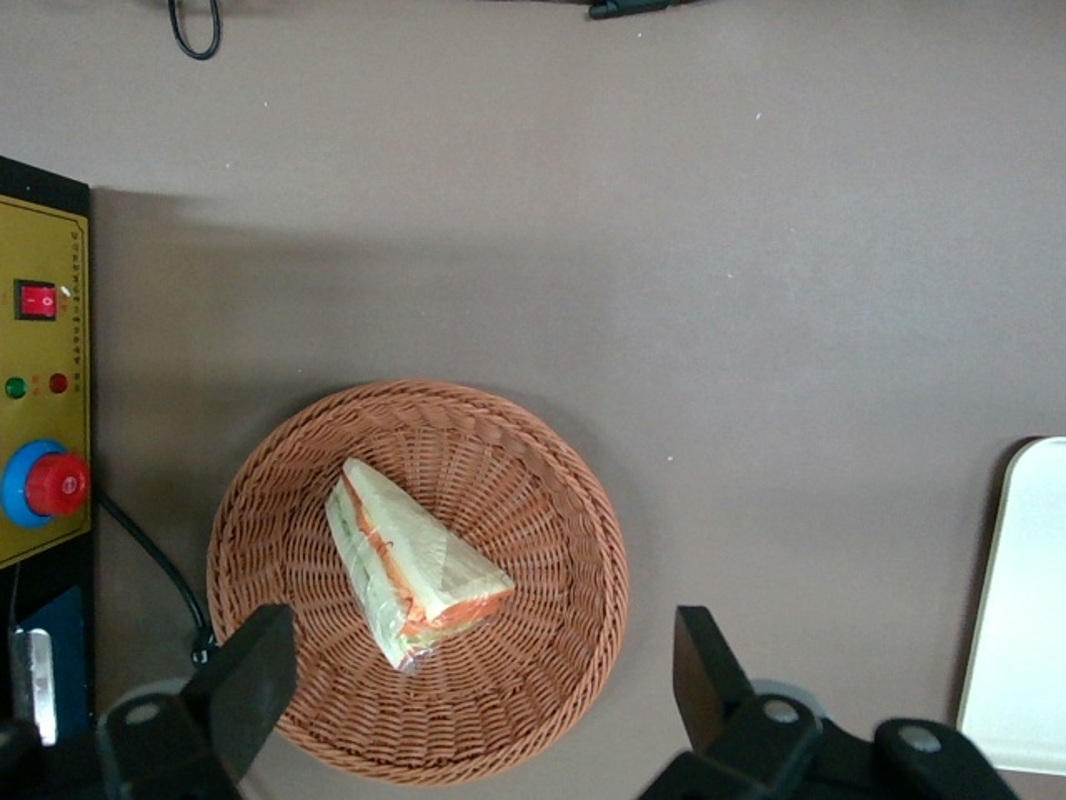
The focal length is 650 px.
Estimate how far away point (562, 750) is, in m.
0.516
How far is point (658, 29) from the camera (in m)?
0.453
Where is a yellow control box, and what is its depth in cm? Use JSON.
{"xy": [42, 384], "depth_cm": 42.4}
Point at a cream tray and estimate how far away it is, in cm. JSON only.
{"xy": [1026, 619], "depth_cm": 49.6}
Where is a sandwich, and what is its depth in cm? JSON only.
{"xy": [408, 567], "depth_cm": 38.9}
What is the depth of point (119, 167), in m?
0.467
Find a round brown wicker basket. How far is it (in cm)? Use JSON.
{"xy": [585, 502], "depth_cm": 44.1}
